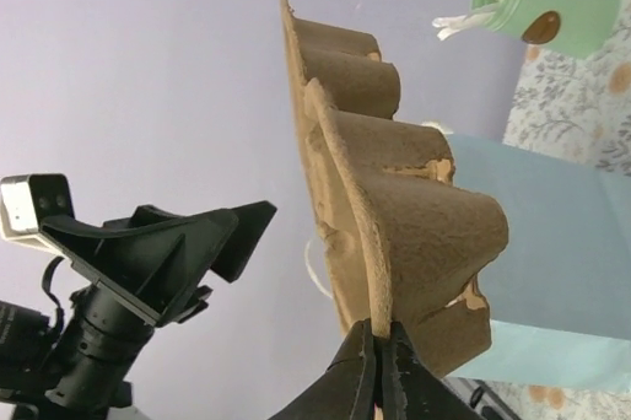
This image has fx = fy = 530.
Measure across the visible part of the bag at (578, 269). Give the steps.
Actual size ≈ 22.3 cm
Edges: (577, 165), (581, 387)
Apparent size = √((581 − 577)² + (387 − 165)²) = 222 px
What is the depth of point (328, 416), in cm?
8.0
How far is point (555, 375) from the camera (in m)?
0.497
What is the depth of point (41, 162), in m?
0.745
